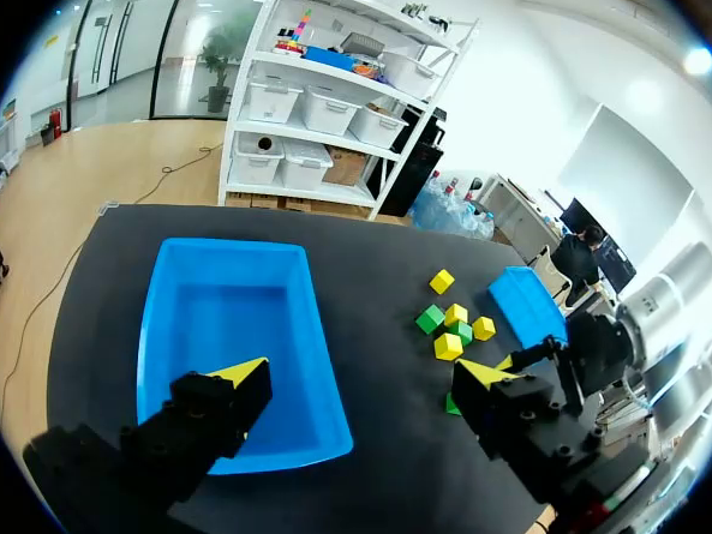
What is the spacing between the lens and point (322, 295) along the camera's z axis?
347mm

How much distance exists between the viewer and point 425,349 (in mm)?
351

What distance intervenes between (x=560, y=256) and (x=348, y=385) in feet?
6.40

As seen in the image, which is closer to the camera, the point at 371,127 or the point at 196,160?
the point at 371,127

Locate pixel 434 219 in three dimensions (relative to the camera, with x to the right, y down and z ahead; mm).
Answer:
(624, -387, 1938)

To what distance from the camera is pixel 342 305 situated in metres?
0.35

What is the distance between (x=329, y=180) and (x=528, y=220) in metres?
2.35

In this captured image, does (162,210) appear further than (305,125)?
No

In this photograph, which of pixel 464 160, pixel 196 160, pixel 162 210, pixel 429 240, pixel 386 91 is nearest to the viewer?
pixel 162 210

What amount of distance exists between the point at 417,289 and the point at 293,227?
9.48 inches

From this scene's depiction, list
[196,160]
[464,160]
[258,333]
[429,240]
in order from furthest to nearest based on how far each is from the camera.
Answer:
1. [464,160]
2. [196,160]
3. [429,240]
4. [258,333]

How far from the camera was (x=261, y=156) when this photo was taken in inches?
49.64

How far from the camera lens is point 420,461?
8.93 inches

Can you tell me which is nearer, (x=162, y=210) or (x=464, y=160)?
(x=162, y=210)

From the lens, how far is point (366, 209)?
198.7 centimetres

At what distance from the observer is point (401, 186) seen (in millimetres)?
1882

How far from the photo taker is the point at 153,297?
17.5 centimetres

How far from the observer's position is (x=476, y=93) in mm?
1762

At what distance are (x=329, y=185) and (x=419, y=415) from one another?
5.471ft

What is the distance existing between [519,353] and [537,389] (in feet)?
0.92

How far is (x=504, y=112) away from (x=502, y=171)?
0.75 m

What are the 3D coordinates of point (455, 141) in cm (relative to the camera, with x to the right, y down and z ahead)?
(96.5, -123.6, 211.3)

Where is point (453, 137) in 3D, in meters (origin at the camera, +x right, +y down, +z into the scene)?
(0.931, -1.257, 2.083)
